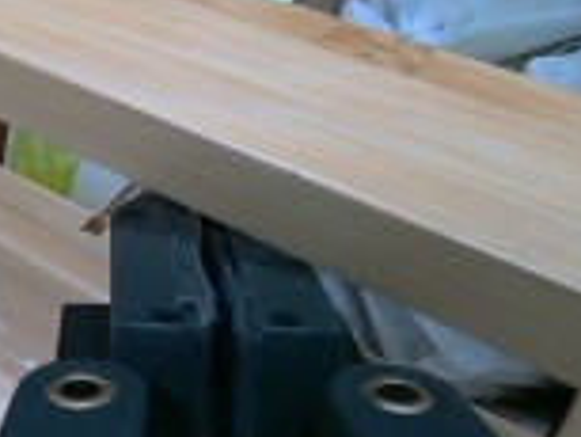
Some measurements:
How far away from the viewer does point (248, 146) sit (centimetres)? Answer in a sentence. From the look of it, point (248, 146) is 8.3cm from the camera.
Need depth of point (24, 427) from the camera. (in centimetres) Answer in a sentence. In camera coordinates, point (24, 427) has a depth of 6.3cm.
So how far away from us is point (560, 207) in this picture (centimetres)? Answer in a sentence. The range from the camera to point (560, 207) is 8.0cm.
